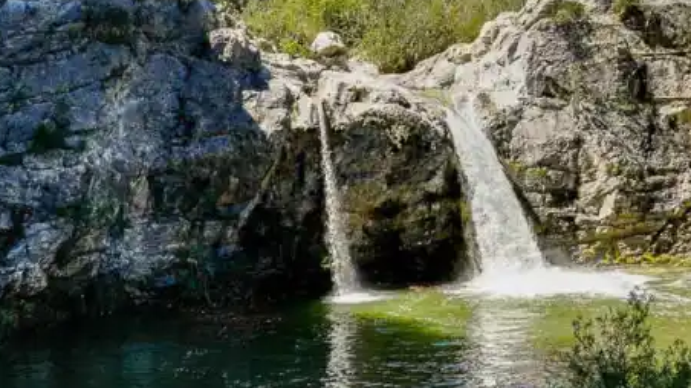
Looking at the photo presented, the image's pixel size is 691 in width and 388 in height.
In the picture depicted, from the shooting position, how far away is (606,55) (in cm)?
4422

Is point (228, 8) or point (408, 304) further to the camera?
point (228, 8)

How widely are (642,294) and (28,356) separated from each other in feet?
61.6

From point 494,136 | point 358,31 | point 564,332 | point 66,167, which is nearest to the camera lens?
point 564,332

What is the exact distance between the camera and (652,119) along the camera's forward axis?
1746 inches

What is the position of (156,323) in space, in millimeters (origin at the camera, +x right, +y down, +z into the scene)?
(-6239, 4316, 35586)

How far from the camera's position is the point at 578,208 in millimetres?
43073

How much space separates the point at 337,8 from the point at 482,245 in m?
21.0

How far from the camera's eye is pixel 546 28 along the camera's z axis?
4420 cm

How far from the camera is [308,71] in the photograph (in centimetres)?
4329

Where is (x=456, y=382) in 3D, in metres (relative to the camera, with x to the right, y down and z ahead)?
(2.55, 4.34, 23.95)

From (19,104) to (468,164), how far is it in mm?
16954

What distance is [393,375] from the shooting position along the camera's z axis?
2536 cm

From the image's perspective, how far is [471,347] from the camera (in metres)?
27.8

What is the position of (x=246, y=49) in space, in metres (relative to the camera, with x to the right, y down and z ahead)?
(-3.57, -5.28, 39.72)

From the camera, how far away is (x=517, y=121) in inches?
1689

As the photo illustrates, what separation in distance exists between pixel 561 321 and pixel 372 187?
12.0m

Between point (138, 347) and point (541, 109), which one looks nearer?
point (138, 347)

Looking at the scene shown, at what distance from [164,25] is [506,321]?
648 inches

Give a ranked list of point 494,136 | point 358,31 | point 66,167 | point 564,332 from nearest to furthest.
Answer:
point 564,332
point 66,167
point 494,136
point 358,31

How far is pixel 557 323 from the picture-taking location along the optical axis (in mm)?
30108

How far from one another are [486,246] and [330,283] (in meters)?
6.28

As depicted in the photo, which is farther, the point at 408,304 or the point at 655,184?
the point at 655,184
